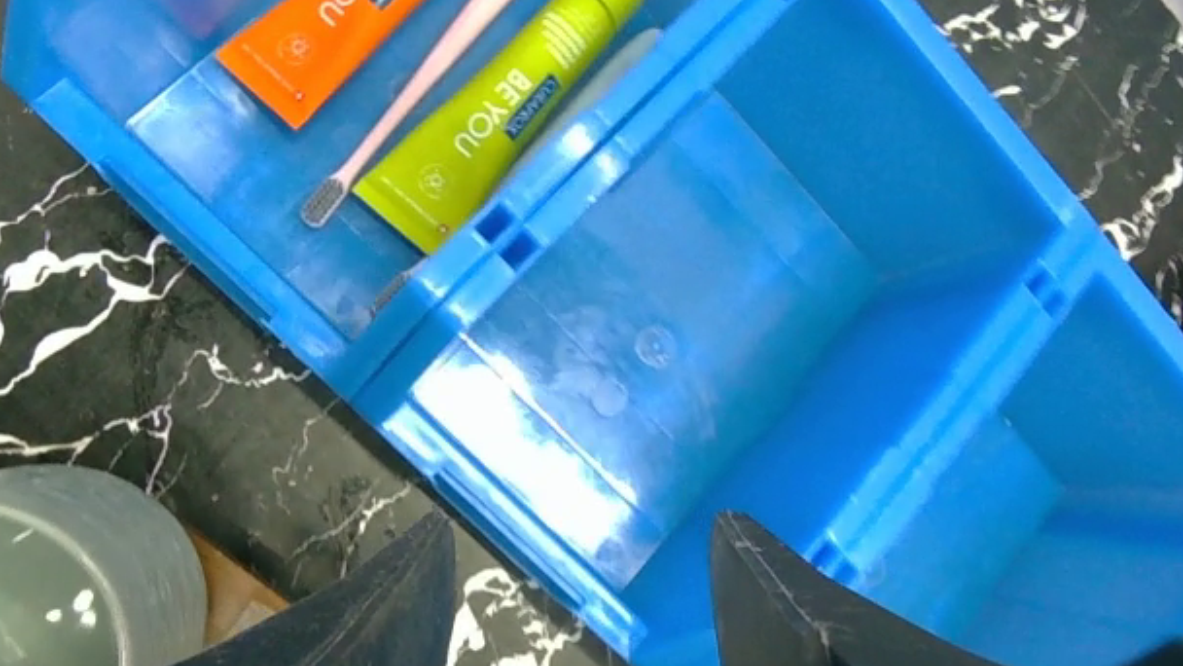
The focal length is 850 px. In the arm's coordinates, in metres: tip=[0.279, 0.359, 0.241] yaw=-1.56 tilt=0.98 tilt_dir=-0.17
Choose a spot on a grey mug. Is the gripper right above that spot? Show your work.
Grey mug: at (6, 581)
Going straight down, the gripper lands at: (439, 501)
Gap right in the image ≈ -0.149 m
Gap up in the image ≈ -0.024 m
Image right, in the arm's axes = (cos(yaw), sin(yaw)) = (cos(-1.56), sin(-1.56)) = (0.011, -1.000)
Image up, in the arm's axes = (-sin(yaw), cos(yaw)) = (1.000, 0.011)
Move = gap right × image right + gap up × image up = -0.149 × (0.011, -1.000) + (-0.024) × (1.000, 0.011) = (-0.026, 0.149) m
New position = tip + move = (0.279, 0.359) + (-0.026, 0.149) = (0.253, 0.508) m
Distance to move = √((-0.026)² + 0.149²) = 0.151 m
Lined up (within 0.02 m)? 0.151 ≥ 0.02, so no
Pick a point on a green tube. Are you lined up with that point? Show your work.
Green tube: at (430, 185)
Going straight down, the gripper lands at: (439, 501)
Gap right in the image ≈ -0.007 m
Gap up in the image ≈ 0.129 m
Image right, in the arm's axes = (cos(yaw), sin(yaw)) = (cos(-1.56), sin(-1.56)) = (0.011, -1.000)
Image up, in the arm's axes = (-sin(yaw), cos(yaw)) = (1.000, 0.011)
Move = gap right × image right + gap up × image up = -0.007 × (0.011, -1.000) + 0.129 × (1.000, 0.011) = (0.129, 0.008) m
New position = tip + move = (0.279, 0.359) + (0.129, 0.008) = (0.408, 0.367) m
Distance to move = √(0.129² + 0.008²) = 0.129 m
Lined up (within 0.02 m)? 0.129 ≥ 0.02, so no
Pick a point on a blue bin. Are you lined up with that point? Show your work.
Blue bin: at (785, 312)
Going straight down, the gripper lands at: (439, 501)
Gap right in the image ≈ 0.162 m
Gap up in the image ≈ 0.088 m
Image right, in the arm's axes = (cos(yaw), sin(yaw)) = (cos(-1.56), sin(-1.56)) = (0.011, -1.000)
Image up, in the arm's axes = (-sin(yaw), cos(yaw)) = (1.000, 0.011)
Move = gap right × image right + gap up × image up = 0.162 × (0.011, -1.000) + 0.088 × (1.000, 0.011) = (0.090, -0.161) m
New position = tip + move = (0.279, 0.359) + (0.090, -0.161) = (0.369, 0.198) m
Distance to move = √(0.090² + (-0.161)²) = 0.184 m
Lined up (within 0.02 m)? 0.184 ≥ 0.02, so no
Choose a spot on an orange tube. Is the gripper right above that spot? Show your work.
Orange tube: at (298, 51)
Going straight down, the gripper lands at: (439, 501)
Gap right in the image ≈ -0.059 m
Gap up in the image ≈ 0.178 m
Image right, in the arm's axes = (cos(yaw), sin(yaw)) = (cos(-1.56), sin(-1.56)) = (0.011, -1.000)
Image up, in the arm's axes = (-sin(yaw), cos(yaw)) = (1.000, 0.011)
Move = gap right × image right + gap up × image up = -0.059 × (0.011, -1.000) + 0.178 × (1.000, 0.011) = (0.177, 0.061) m
New position = tip + move = (0.279, 0.359) + (0.177, 0.061) = (0.456, 0.420) m
Distance to move = √(0.177² + 0.061²) = 0.187 m
Lined up (within 0.02 m)? 0.187 ≥ 0.02, so no
